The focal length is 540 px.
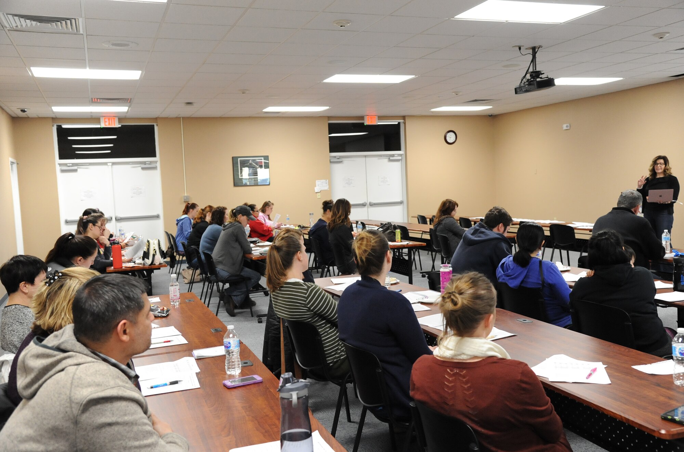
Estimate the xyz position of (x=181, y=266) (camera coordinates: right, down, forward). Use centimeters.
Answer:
(-323, 82, 1077)

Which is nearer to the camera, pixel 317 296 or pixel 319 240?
pixel 317 296

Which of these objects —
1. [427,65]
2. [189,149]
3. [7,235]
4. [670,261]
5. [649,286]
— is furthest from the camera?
[189,149]

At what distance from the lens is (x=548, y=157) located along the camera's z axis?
1163 centimetres

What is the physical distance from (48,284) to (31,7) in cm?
286

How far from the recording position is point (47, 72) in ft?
20.3

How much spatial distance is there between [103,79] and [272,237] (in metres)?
3.51

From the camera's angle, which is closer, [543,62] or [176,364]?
[176,364]

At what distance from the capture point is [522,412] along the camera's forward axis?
167 centimetres

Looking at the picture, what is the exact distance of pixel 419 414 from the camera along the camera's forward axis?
1.91m

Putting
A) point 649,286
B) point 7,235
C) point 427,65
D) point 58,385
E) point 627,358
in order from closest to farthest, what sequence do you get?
point 58,385 → point 627,358 → point 649,286 → point 427,65 → point 7,235

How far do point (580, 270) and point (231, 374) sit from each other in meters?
3.47

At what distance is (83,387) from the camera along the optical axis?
121 centimetres

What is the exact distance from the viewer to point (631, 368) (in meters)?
2.15

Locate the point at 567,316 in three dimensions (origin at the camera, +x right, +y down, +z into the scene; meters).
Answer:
(1.49, 0.59, 3.53)

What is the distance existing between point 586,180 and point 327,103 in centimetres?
538

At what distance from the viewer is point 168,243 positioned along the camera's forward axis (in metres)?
10.8

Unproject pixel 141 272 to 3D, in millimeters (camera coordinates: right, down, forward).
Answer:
(-2319, 539, 6195)

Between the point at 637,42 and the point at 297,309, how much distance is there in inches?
213

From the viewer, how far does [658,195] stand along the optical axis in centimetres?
732

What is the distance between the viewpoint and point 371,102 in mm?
10047

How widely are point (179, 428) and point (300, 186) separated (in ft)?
33.5

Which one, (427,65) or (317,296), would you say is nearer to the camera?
(317,296)
